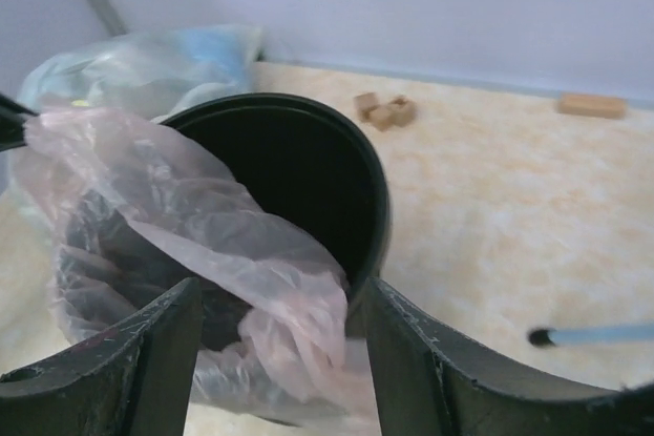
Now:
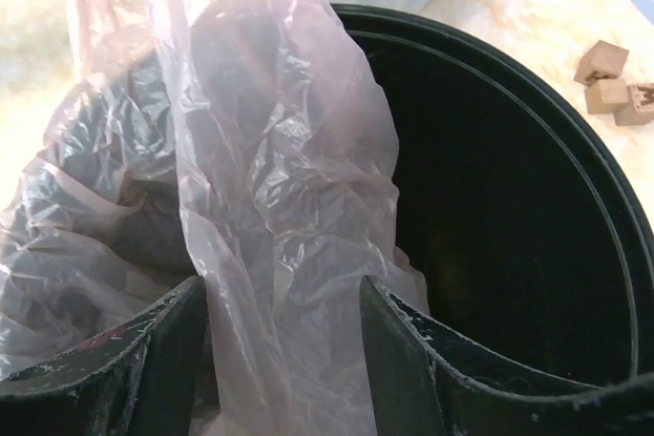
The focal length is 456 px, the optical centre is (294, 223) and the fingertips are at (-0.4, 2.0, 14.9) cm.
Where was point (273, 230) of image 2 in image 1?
[183, 220]
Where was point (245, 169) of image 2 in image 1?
[151, 200]
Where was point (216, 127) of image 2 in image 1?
[127, 184]
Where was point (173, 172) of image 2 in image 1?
[121, 221]
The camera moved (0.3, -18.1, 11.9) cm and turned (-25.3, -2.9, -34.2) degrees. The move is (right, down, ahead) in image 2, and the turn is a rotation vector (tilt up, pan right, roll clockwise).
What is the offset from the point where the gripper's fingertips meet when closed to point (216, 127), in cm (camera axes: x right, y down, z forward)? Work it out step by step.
Same point in image 1: (127, 184)
Lens distortion: small
With the camera's turn undone = (127, 184) rotated by (25.3, 2.9, 34.2) degrees = (247, -131)
Shift in y = -131 - 127 = -258 px
Pixels from centre = -131 - 223 = -354 px
Depth = (focal length * move down - pixels from centre * move ahead) / shift = (456 * (-18.1) - (-354) * 11.9) / (-258) = (-8253.6 - (-4212.6)) / (-258) = -4041 / (-258) = 15.7 cm
Right of the camera = (x - centre x) * depth / focal length = (216 - 294) * 15.7 / 456 = -2.7 cm
Down from the camera = (y - centre y) * depth / focal length = (127 - 223) * 15.7 / 456 = -3.3 cm
From the fingertips = (right, down, depth) - fingertips = (-2.7, -3.3, 15.7) - (-0.4, 2.0, 14.9) = (-2.3, -5.3, 0.8) cm
Would the fingertips close on that exact spot? no
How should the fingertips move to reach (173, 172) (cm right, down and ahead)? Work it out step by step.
Same point in image 1: (121, 221)
Lens distortion: small
With the camera's turn undone = (121, 221) rotated by (25.3, 2.9, 34.2) degrees = (221, -91)
Shift in y = -91 - 172 = -263 px
Pixels from centre = -91 - 223 = -314 px
Depth = (focal length * move down - pixels from centre * move ahead) / shift = (456 * (-18.1) - (-314) * 11.9) / (-263) = (-8253.6 - (-3736.6)) / (-263) = -4517 / (-263) = 17.2 cm
Right of the camera = (x - centre x) * depth / focal length = (173 - 294) * 17.2 / 456 = -4.6 cm
Down from the camera = (y - centre y) * depth / focal length = (172 - 223) * 17.2 / 456 = -1.9 cm
From the fingertips = (right, down, depth) - fingertips = (-4.6, -1.9, 17.2) - (-0.4, 2.0, 14.9) = (-4.2, -3.9, 2.3) cm
Would the fingertips close on that exact spot? no
